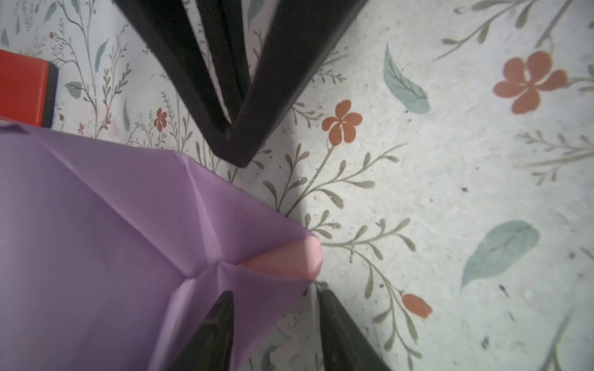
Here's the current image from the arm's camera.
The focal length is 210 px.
What depth would a depth sensor at the camera report for the spot at (108, 46) (metres)? 0.172
The spot at (200, 100) is how far from the camera (metres)? 0.062
If I'm looking through this camera, how far away is the spot at (283, 162) (metres)? 0.109
Which sits further from the lens, the spot at (461, 218) or the spot at (140, 48)? spot at (140, 48)
what is distance of the spot at (324, 117) to the camera
[metres] 0.101
Compute the depth of the spot at (426, 345) in camera coordinates. [metres] 0.083
